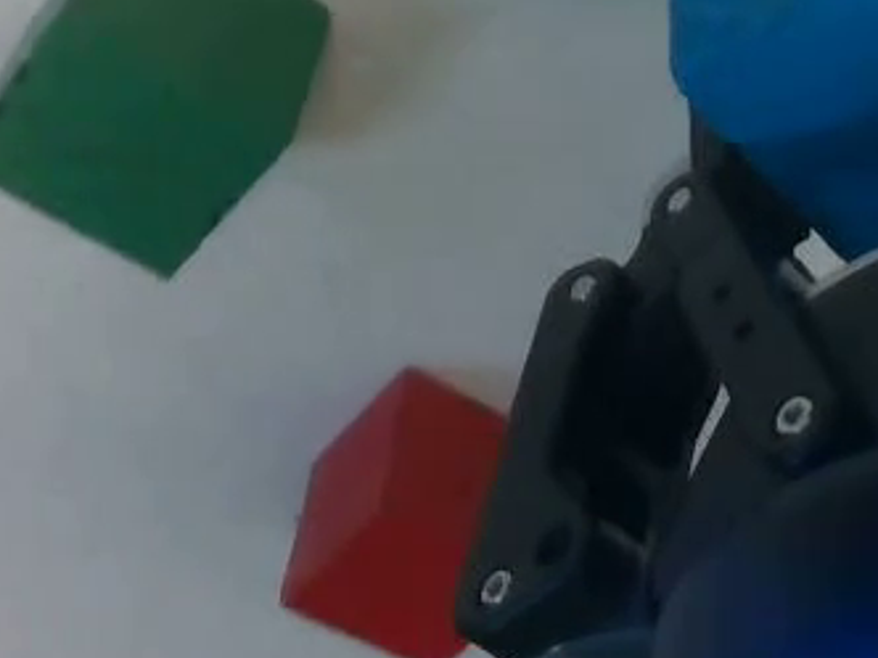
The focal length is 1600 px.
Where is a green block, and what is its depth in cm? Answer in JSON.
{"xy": [152, 93], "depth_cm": 30.9}
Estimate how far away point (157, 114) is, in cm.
31.2
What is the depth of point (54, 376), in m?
0.43
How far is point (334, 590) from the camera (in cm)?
40.3
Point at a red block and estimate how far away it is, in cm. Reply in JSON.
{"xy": [398, 487], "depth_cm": 39.4}
